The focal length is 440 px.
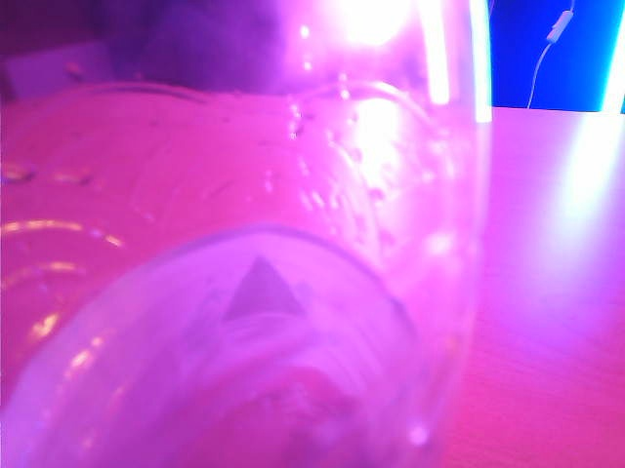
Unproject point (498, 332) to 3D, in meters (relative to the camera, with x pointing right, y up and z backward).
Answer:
(0.095, -0.053, -0.234)

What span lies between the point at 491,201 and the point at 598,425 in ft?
0.665

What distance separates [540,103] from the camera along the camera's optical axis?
0.895 metres

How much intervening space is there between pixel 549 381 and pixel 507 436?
39 millimetres

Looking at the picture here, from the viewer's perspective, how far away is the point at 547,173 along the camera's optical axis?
0.400m

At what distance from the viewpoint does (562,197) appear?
35.8 cm

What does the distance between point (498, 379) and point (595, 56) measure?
810 mm

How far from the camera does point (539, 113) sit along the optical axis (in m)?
0.546

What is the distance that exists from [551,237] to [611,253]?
0.121 ft

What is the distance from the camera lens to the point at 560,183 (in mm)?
381

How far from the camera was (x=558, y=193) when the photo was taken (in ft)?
1.198

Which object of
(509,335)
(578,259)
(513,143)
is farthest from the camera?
(513,143)

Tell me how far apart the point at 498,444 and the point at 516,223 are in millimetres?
187

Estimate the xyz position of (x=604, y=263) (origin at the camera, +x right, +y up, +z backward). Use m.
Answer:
(0.180, -0.020, -0.281)

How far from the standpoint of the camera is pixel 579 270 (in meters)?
0.276

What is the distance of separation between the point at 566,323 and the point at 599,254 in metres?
0.079

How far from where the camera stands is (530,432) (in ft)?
0.606

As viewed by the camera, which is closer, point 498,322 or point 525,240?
point 498,322

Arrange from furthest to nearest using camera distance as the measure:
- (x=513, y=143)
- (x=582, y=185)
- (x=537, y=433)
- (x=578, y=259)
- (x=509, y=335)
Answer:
(x=513, y=143), (x=582, y=185), (x=578, y=259), (x=509, y=335), (x=537, y=433)

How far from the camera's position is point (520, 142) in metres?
0.467

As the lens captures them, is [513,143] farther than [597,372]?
Yes

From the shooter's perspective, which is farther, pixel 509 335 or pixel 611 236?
pixel 611 236

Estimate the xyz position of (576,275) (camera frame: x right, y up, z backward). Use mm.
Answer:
(158, -26, -273)
